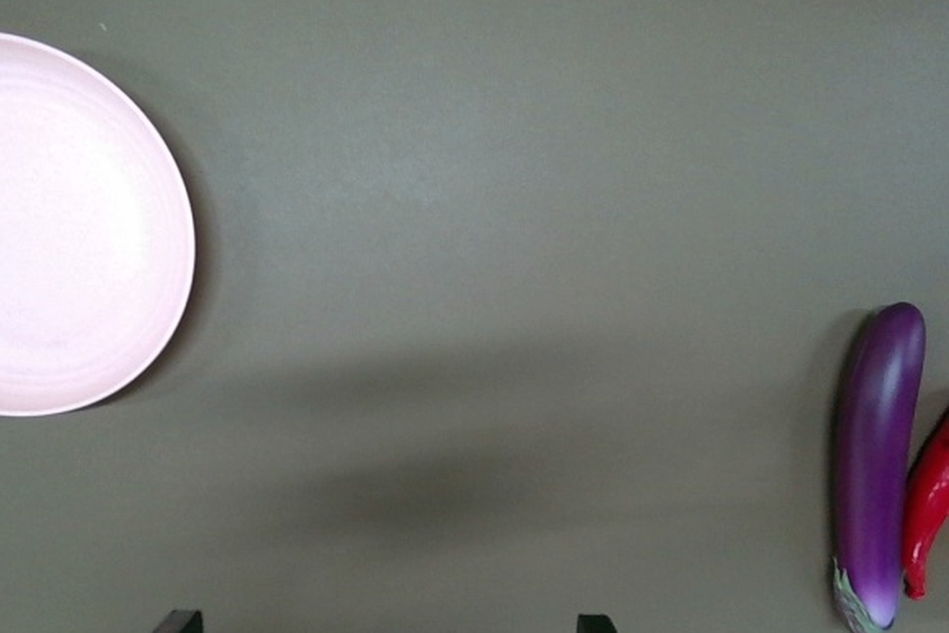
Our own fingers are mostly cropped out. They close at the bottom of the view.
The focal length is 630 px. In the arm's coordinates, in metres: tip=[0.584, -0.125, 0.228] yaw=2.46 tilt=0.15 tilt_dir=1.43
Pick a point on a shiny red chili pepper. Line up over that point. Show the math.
Shiny red chili pepper: pixel (918, 503)
Going straight down, the gripper lands at: (386, 408)
Gap right in the picture ≈ 0.355 m
Gap up in the picture ≈ -0.078 m
Picture right, in the arm's axes = (cos(yaw), sin(yaw)) = (cos(2.46), sin(2.46)) = (-0.777, 0.630)
Picture up, in the arm's axes = (-sin(yaw), cos(yaw)) = (-0.630, -0.777)
Move = gap right × picture right + gap up × picture up = 0.355 × (-0.777, 0.630) + (-0.078) × (-0.630, -0.777) = (-0.227, 0.284) m
Target = tip + move = (0.584, -0.125) + (-0.227, 0.284) = (0.357, 0.159) m
Distance to move = √((-0.227)² + 0.284²) = 0.364 m
Lined up to begin with (within 0.02 m)? 0.364 ≥ 0.02, so no
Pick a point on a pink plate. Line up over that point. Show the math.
Pink plate: pixel (52, 237)
Going straight down, the gripper lands at: (386, 408)
Gap right in the picture ≈ -0.182 m
Gap up in the picture ≈ 0.106 m
Picture right, in the arm's axes = (cos(yaw), sin(yaw)) = (cos(2.46), sin(2.46)) = (-0.777, 0.630)
Picture up, in the arm's axes = (-sin(yaw), cos(yaw)) = (-0.630, -0.777)
Move = gap right × picture right + gap up × picture up = -0.182 × (-0.777, 0.630) + 0.106 × (-0.630, -0.777) = (0.075, -0.197) m
Target = tip + move = (0.584, -0.125) + (0.075, -0.197) = (0.659, -0.322) m
Distance to move = √(0.075² + (-0.197)²) = 0.211 m
Lined up to begin with (within 0.02 m)? 0.211 ≥ 0.02, so no
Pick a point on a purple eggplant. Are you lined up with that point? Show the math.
Purple eggplant: pixel (881, 380)
Going straight down, the gripper lands at: (386, 408)
Gap right in the picture ≈ 0.303 m
Gap up in the picture ≈ 0.012 m
Picture right, in the arm's axes = (cos(yaw), sin(yaw)) = (cos(2.46), sin(2.46)) = (-0.777, 0.630)
Picture up, in the arm's axes = (-sin(yaw), cos(yaw)) = (-0.630, -0.777)
Move = gap right × picture right + gap up × picture up = 0.303 × (-0.777, 0.630) + 0.012 × (-0.630, -0.777) = (-0.243, 0.182) m
Target = tip + move = (0.584, -0.125) + (-0.243, 0.182) = (0.341, 0.057) m
Distance to move = √((-0.243)² + 0.182²) = 0.304 m
Lined up (within 0.02 m)? 0.304 ≥ 0.02, so no
